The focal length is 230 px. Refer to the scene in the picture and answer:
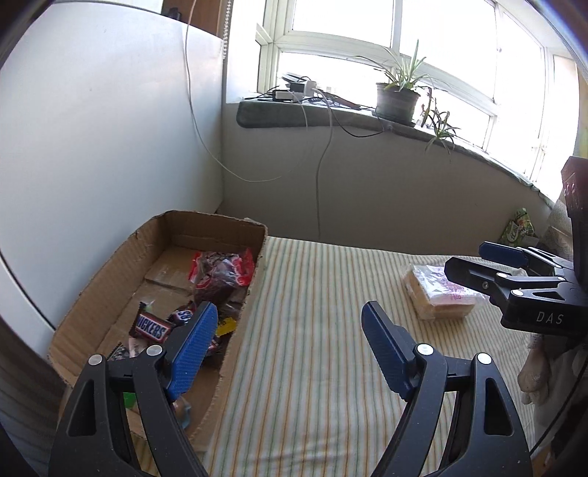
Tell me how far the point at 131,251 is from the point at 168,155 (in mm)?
211

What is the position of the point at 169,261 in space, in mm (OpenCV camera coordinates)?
(-170, 26, 288)

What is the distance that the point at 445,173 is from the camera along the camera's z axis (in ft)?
1.896

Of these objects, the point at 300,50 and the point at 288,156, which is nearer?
the point at 288,156

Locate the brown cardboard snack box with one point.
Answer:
[254,264]

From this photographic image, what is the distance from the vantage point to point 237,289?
0.709ft

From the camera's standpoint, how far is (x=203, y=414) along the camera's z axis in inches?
5.68

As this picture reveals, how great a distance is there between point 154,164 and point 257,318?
11.84 inches

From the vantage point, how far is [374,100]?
1.096 metres

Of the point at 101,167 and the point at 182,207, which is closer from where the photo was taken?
the point at 101,167

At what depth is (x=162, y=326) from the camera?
176 millimetres

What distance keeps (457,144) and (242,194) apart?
0.724 meters

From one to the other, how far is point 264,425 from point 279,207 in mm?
617

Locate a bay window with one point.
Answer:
[423,48]

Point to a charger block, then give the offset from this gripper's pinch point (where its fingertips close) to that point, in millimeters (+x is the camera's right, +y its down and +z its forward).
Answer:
(294,87), offset (16, -511, 442)

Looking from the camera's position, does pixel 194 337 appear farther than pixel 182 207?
No

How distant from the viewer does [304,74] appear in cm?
104.8

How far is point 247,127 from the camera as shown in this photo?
0.569 meters

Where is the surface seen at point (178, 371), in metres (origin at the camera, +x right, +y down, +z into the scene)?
(-0.039, 0.045, 0.064)

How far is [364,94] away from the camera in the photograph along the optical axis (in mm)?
1084
